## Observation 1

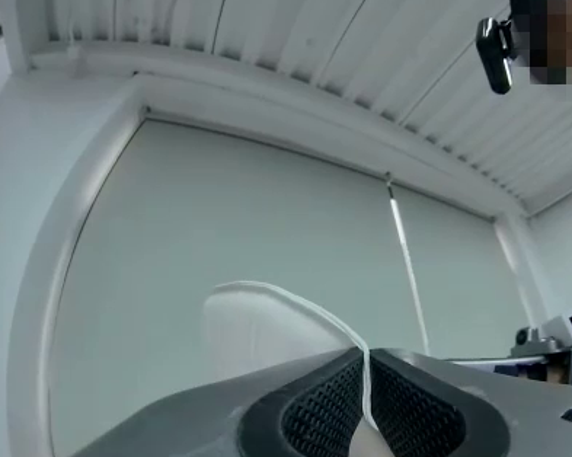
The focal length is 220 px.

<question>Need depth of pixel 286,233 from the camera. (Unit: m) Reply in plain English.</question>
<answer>In this image, the depth of pixel 286,233 is roughly 1.11 m.</answer>
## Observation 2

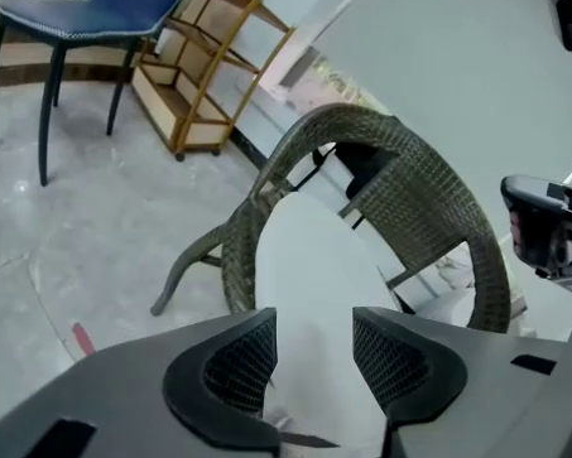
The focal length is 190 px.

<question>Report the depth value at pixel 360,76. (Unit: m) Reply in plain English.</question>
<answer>Measured from the camera, pixel 360,76 is 0.81 m away.</answer>
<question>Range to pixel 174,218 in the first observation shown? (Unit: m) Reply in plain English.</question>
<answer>Pixel 174,218 in the first observation shown is at a depth of 1.00 m.</answer>
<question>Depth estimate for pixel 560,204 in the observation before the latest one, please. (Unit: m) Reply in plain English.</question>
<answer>The distance from the camera to pixel 560,204 in the observation before the latest one comes out to 1.46 m.</answer>
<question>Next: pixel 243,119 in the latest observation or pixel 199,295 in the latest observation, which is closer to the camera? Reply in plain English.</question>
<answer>In the depth comparison of pixel 243,119 in the latest observation and pixel 199,295 in the latest observation, the closer one is pixel 199,295 in the latest observation.</answer>
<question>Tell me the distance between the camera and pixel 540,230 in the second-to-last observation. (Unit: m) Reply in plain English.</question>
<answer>Pixel 540,230 in the second-to-last observation is at a depth of 1.71 m.</answer>
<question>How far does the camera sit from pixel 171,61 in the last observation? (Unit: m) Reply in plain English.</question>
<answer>Judging by eye, pixel 171,61 in the last observation is 0.83 m from the camera.</answer>
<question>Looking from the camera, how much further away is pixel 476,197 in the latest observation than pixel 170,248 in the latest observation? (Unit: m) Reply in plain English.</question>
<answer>The depth gap between pixel 170,248 in the latest observation and the farther pixel 476,197 in the latest observation is 0.23 m.</answer>
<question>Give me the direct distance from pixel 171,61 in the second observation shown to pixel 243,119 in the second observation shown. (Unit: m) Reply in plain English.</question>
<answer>distance from pixel 171,61 in the second observation shown to pixel 243,119 in the second observation shown is roughly 0.61 m</answer>
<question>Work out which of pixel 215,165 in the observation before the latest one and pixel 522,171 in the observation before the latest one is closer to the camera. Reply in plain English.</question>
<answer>Between pixel 215,165 in the observation before the latest one and pixel 522,171 in the observation before the latest one, the one closer to the camera is pixel 215,165 in the observation before the latest one.</answer>
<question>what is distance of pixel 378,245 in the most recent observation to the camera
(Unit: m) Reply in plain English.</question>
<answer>Seen from the camera, pixel 378,245 in the most recent observation lies at a depth of 0.96 m.</answer>
